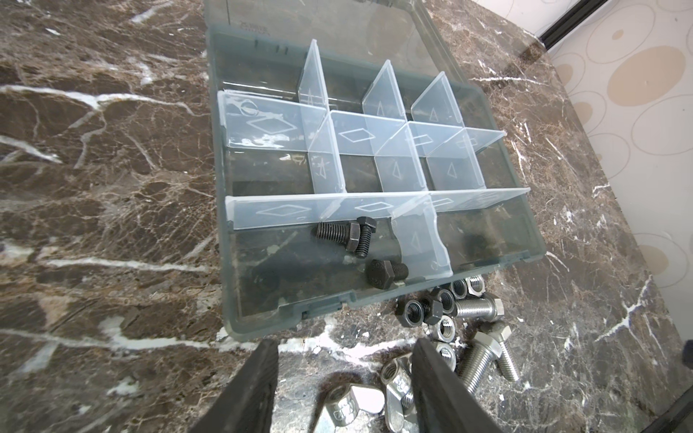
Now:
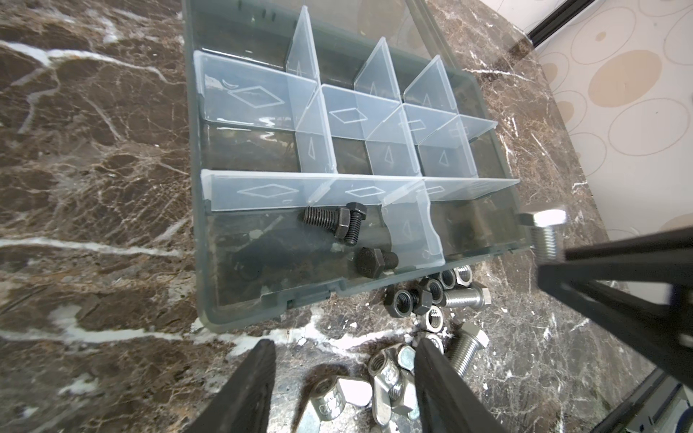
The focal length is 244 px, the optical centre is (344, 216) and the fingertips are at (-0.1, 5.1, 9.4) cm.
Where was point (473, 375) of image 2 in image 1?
[489, 385]
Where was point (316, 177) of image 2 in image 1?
[326, 197]
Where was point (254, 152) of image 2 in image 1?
[270, 173]
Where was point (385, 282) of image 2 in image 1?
[395, 293]
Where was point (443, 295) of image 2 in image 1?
[454, 305]
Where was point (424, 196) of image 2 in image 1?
[431, 210]
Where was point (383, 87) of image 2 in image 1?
[389, 104]
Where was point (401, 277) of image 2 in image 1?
[411, 288]
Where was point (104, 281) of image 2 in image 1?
[143, 295]
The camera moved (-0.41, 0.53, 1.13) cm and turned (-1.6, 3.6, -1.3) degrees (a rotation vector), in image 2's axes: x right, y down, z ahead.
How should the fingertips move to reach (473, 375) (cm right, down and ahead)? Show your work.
Match in image 1: (489, 385)
Lens distortion: small
Corrected for the turn = (489, 385) rotated by (1.6, -3.6, 1.3) degrees = (463, 373)
Disparity in x = 463 - 473 = -10 px
Pixels from centre = 463 - 344 = 119 px
Depth = (focal length * move right - pixels from centre * move ahead) / disparity = (244 * (-0.41) - 119 * 1.13) / (-10) = (-100.04 - 134.47) / (-10) = -234.51 / (-10) = 23.5 cm
Right of the camera ~ 12.6 cm
Down from the camera ~ 14.4 cm
Offset = (right, down, depth) - fingertips = (12.6, 14.4, 23.5) - (-0.1, 5.1, 9.4) = (12.7, 9.3, 14.1) cm
Is that point where the fingertips would close? no
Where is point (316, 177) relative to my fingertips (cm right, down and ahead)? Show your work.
Match in image 1: (326, 197)
Lens distortion: small
Corrected for the turn = (326, 197) rotated by (1.6, -3.6, 1.3) degrees = (311, 189)
Disparity in y = 189 - 177 = 12 px
Pixels from centre = 189 - 216 = -27 px
Depth = (focal length * move down - pixels from centre * move ahead) / disparity = (244 * 0.53 - (-27) * 1.13) / 12 = (129.32 - (-30.51)) / 12 = 159.83 / 12 = 13.3 cm
Right of the camera = (x - centre x) * depth / focal length = (316 - 344) * 13.3 / 244 = -1.5 cm
Down from the camera = (y - centre y) * depth / focal length = (177 - 216) * 13.3 / 244 = -2.1 cm
Offset = (right, down, depth) - fingertips = (-1.5, -2.1, 13.3) - (-0.1, 5.1, 9.4) = (-1.4, -7.2, 3.9) cm
Is that point where the fingertips would close? no
